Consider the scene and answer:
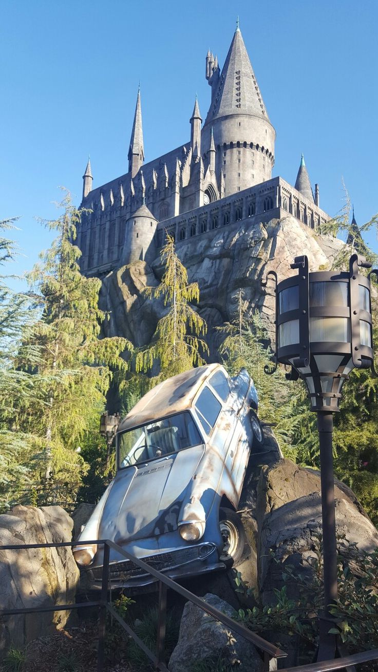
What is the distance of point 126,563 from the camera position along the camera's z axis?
678 centimetres

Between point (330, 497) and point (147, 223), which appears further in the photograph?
point (147, 223)

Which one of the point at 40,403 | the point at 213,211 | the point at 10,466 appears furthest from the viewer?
the point at 213,211

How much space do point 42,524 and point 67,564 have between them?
2.23 ft

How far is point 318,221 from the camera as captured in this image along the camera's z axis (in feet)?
171

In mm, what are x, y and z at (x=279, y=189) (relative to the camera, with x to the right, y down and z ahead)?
(7564, -12304, 44875)

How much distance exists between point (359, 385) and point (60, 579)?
752 centimetres

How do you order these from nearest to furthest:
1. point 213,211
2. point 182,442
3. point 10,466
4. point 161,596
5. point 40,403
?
1. point 161,596
2. point 182,442
3. point 10,466
4. point 40,403
5. point 213,211

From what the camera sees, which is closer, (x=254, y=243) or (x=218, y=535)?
(x=218, y=535)

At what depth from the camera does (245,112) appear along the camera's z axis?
65.7 metres

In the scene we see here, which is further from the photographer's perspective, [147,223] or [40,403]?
[147,223]

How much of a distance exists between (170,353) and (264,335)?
6.68 meters

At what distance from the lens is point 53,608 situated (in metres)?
4.92

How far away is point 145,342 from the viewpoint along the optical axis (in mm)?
42719

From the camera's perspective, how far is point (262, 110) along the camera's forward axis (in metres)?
67.7

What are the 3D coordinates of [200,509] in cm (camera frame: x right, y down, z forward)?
(13, 211, 650)

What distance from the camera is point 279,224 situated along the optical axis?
40156mm

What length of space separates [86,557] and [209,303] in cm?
3386

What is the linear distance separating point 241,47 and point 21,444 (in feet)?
240

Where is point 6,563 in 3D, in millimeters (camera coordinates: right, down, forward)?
(-2201, 2745, 6445)

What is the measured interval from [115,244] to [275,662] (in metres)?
74.5

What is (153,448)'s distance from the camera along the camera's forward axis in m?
8.38

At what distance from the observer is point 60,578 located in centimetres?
716
